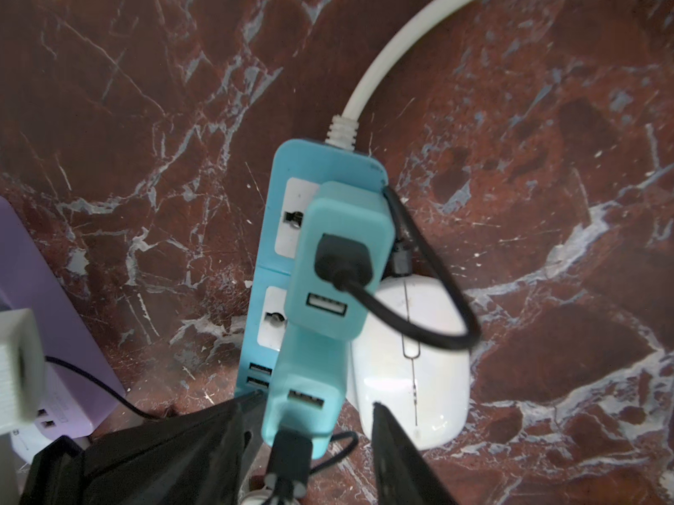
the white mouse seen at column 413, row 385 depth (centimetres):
14
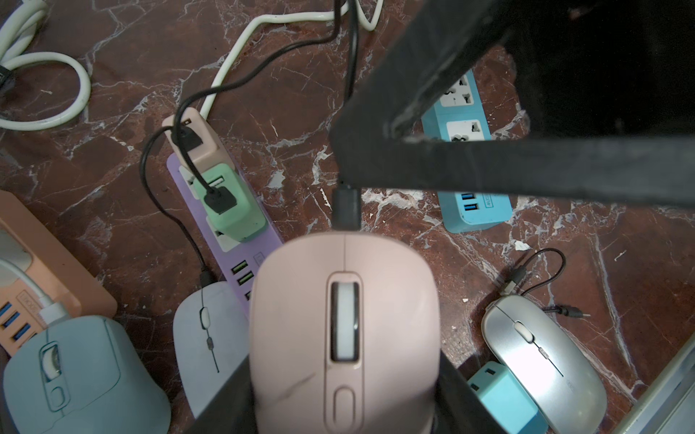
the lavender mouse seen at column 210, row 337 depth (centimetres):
18
